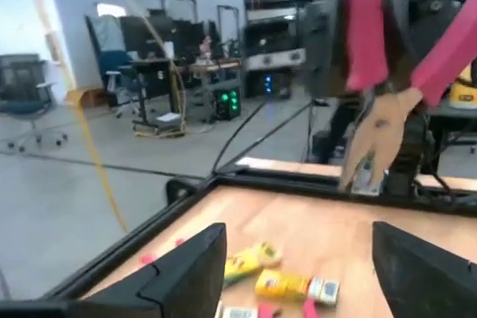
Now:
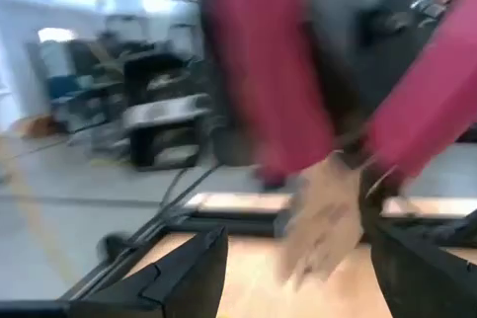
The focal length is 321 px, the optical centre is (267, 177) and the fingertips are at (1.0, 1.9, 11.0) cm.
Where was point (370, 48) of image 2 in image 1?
[414, 24]
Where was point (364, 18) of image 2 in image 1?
[412, 4]
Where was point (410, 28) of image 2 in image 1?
[444, 9]
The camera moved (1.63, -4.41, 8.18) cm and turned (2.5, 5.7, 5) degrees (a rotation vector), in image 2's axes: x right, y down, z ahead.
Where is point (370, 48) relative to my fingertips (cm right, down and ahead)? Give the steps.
Match in image 1: (414, 24)
Lens distortion: too large to triangulate
Estimated depth ≈ 10.7 cm
Right of the camera = (x − centre x) × depth / focal length = (370 − 267) × 10.7 / 321 = 3.4 cm
Down from the camera = (y − centre y) × depth / focal length = (48 − 177) × 10.7 / 321 = -4.3 cm
From the fingertips = (right, down, depth) − fingertips = (3.4, -4.3, 10.7) − (1.0, 1.9, 11.0) = (2.4, -6.2, -0.3) cm
Would closing now pinch that exact spot? no
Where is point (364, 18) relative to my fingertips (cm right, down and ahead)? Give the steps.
Match in image 1: (412, 4)
Lens distortion: small
Corrected for the turn = (412, 4) rotated by (-2.5, -5.7, -5) degrees = (359, 18)
Parallax in x = 359 − 364 = -5 px, too small to triangulate
Estimated depth ≈ 10.4 cm
Right of the camera = (x − centre x) × depth / focal length = (364 − 267) × 10.4 / 321 = 3.1 cm
Down from the camera = (y − centre y) × depth / focal length = (18 − 177) × 10.4 / 321 = -5.2 cm
From the fingertips = (right, down, depth) − fingertips = (3.1, -5.2, 10.4) − (1.0, 1.9, 11.0) = (2.1, -7.1, -0.6) cm
Would closing now pinch that exact spot? no
